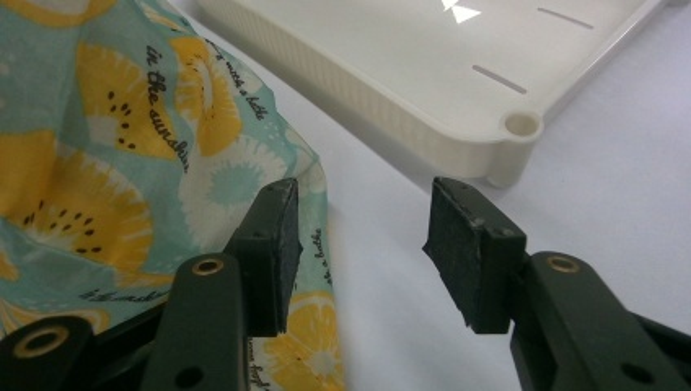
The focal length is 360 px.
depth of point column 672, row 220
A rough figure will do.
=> Approximately 15 cm
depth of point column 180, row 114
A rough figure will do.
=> Approximately 10 cm
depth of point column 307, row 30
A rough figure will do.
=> Approximately 26 cm
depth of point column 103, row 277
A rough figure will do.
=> Approximately 9 cm
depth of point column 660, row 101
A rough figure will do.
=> Approximately 18 cm
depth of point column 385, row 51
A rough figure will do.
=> Approximately 23 cm
